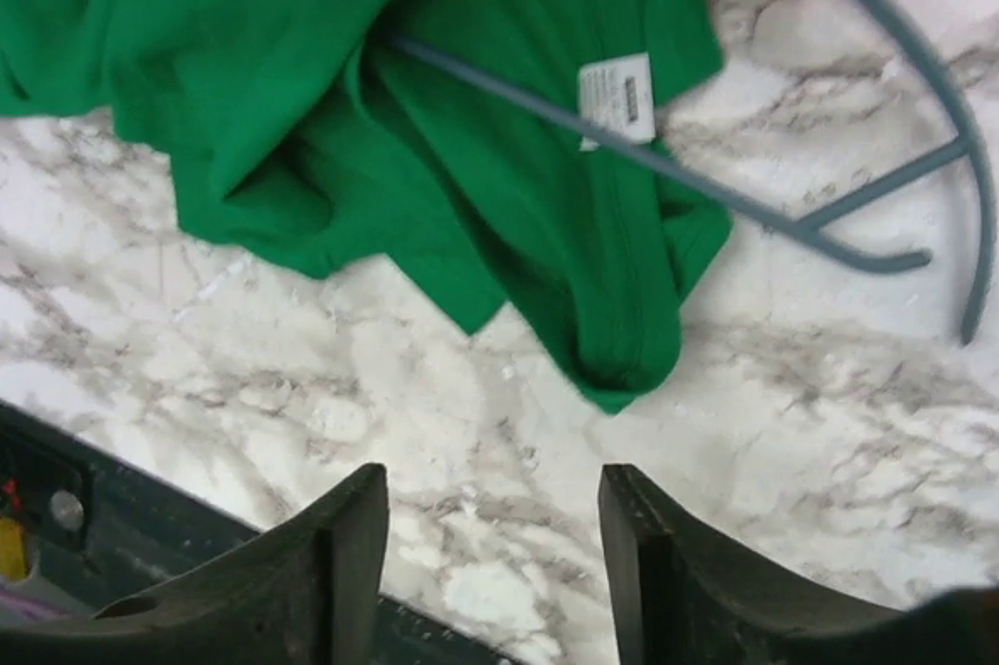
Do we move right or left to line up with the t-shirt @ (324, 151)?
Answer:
left
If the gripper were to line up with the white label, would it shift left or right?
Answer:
right
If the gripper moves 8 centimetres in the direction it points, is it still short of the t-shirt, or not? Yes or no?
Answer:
yes
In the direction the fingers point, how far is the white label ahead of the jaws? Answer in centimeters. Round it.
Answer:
approximately 17 centimetres
